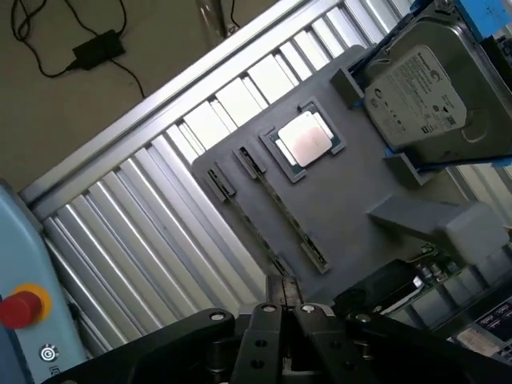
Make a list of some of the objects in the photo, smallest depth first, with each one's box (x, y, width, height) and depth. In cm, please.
- silver CPU processor: [357, 2, 155, 163], 20.7 cm
- red emergency stop button: [0, 291, 42, 39], 26.0 cm
- gray plastic tray: [192, 47, 272, 255], 31.2 cm
- black power adapter: [70, 30, 56, 40], 110.6 cm

